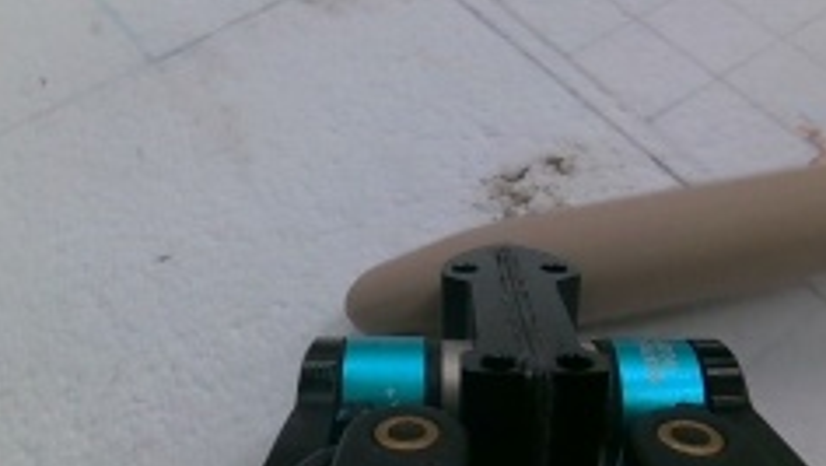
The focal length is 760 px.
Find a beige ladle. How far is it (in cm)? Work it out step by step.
Position in the image: (670, 250)
Endpoints: (753, 179), (772, 286)
Apparent size = √((772 − 753)² + (286 − 179)²) = 109 px
Real size ≈ 1.4 cm
Depth = focal length × real size / apparent size = 760 × 1.4 / 109 = 9.8 cm
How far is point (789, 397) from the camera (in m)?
0.115
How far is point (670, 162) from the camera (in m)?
0.142
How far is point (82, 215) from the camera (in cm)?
14.0
